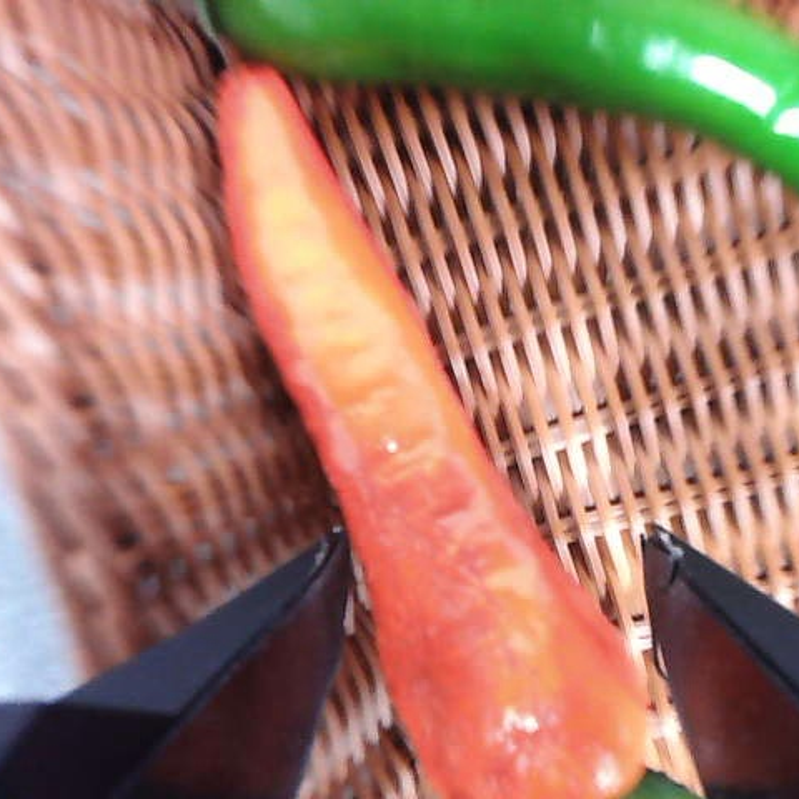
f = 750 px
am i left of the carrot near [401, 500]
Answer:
no
